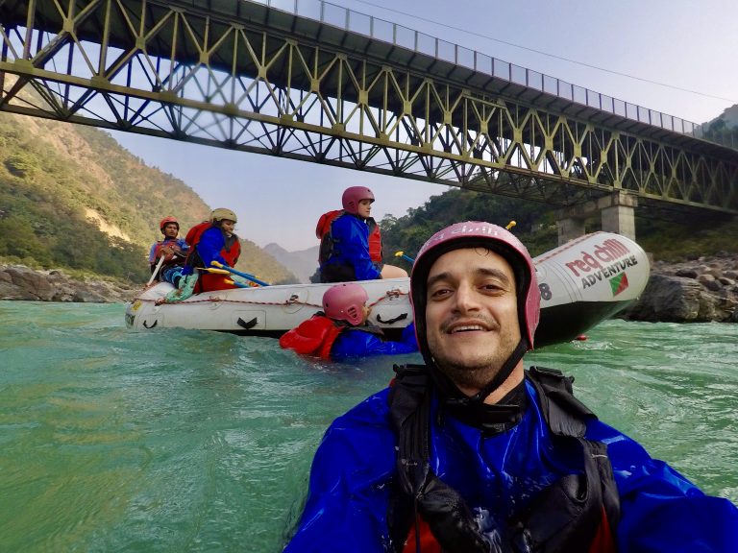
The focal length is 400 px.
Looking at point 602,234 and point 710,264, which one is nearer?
point 602,234

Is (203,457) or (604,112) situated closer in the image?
(203,457)

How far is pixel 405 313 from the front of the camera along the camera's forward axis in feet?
16.2

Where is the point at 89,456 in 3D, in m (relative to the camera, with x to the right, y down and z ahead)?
(-1.41, 0.91, 2.04)

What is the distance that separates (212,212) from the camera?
6406 mm

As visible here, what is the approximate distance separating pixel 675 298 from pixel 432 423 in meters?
11.4

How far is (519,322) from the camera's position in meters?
1.39

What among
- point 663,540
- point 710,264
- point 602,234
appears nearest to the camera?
point 663,540

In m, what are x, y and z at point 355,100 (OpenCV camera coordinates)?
(-0.66, -8.32, 18.95)

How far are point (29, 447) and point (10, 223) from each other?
42.6m

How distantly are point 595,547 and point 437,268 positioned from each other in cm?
90

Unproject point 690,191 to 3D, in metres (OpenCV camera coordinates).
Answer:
(18.13, -4.80, 22.67)

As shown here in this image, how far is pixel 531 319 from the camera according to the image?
1.44m

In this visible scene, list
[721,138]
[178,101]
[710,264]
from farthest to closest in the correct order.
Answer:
[721,138] > [710,264] > [178,101]

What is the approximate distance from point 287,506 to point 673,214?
104 feet

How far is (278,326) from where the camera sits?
18.7 feet

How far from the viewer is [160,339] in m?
5.38

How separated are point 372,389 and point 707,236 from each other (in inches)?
1104

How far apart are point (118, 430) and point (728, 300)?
1297cm

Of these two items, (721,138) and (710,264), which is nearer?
(710,264)

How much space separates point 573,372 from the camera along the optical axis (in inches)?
160

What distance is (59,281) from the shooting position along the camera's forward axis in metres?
24.8

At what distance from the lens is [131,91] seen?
11492mm
